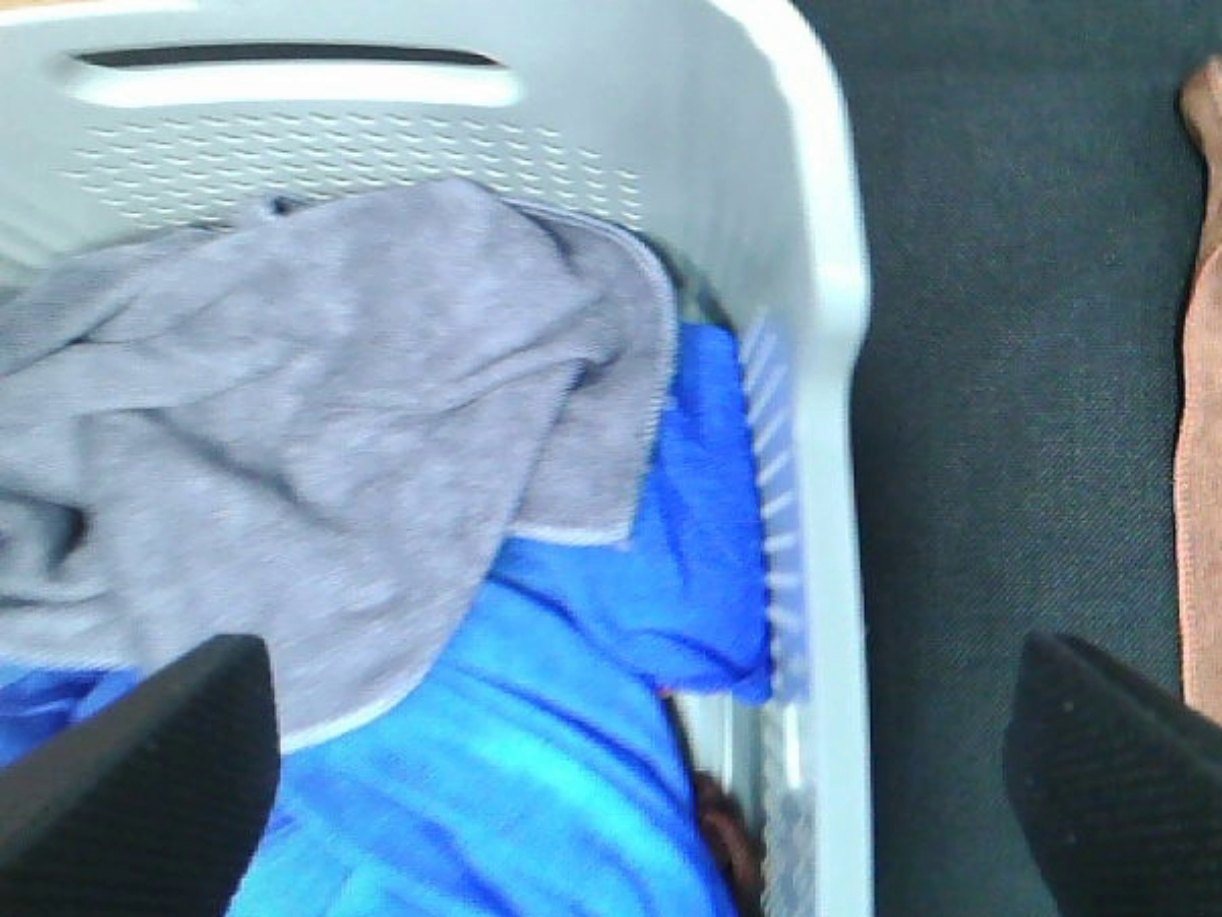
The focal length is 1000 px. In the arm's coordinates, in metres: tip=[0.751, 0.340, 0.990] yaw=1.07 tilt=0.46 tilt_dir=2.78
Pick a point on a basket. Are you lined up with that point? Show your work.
Basket: at (814, 407)
Where the gripper would land: (677, 603)
Error right in the picture ~ 0.033 m
Error up in the picture ~ 0.051 m
Picture right, in the arm's axes = (cos(yaw), sin(yaw)) = (cos(1.07), sin(1.07)) = (0.480, 0.877)
Picture up, in the arm's axes = (-sin(yaw), cos(yaw)) = (-0.877, 0.480)
Move = error right * picture right + error up * picture up = 0.033 * (0.480, 0.877) + 0.051 * (-0.877, 0.480) = (-0.029, 0.053) m
New position = tip + move = (0.751, 0.340) + (-0.029, 0.053) = (0.722, 0.393) m
Length of the move = sqrt((-0.029)**2 + 0.053**2) = 0.060 m
Lined up (within 0.02 m)? 0.060 >= 0.02, so no
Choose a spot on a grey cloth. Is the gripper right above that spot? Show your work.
Grey cloth: at (308, 428)
Where the gripper would land: (677, 603)
Error right in the picture ~ -0.126 m
Error up in the picture ~ 0.058 m
Picture right, in the arm's axes = (cos(yaw), sin(yaw)) = (cos(1.07), sin(1.07)) = (0.480, 0.877)
Picture up, in the arm's axes = (-sin(yaw), cos(yaw)) = (-0.877, 0.480)
Move = error right * picture right + error up * picture up = -0.126 * (0.480, 0.877) + 0.058 * (-0.877, 0.480) = (-0.111, -0.083) m
New position = tip + move = (0.751, 0.340) + (-0.111, -0.083) = (0.640, 0.257) m
Length of the move = sqrt((-0.111)**2 + (-0.083)**2) = 0.139 m
Lined up (within 0.02 m)? 0.139 >= 0.02, so no
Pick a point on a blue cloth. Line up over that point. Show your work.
Blue cloth: at (531, 773)
Where the gripper would land: (677, 603)
Error right in the picture ~ -0.045 m
Error up in the picture ~ -0.052 m
Picture right, in the arm's axes = (cos(yaw), sin(yaw)) = (cos(1.07), sin(1.07)) = (0.480, 0.877)
Picture up, in the arm's axes = (-sin(yaw), cos(yaw)) = (-0.877, 0.480)
Move = error right * picture right + error up * picture up = -0.045 * (0.480, 0.877) + (-0.052) * (-0.877, 0.480) = (0.024, -0.064) m
New position = tip + move = (0.751, 0.340) + (0.024, -0.064) = (0.775, 0.276) m
Length of the move = sqrt(0.024**2 + (-0.064)**2) = 0.068 m
Lined up before the move (within 0.02 m)? 0.068 >= 0.02, so no
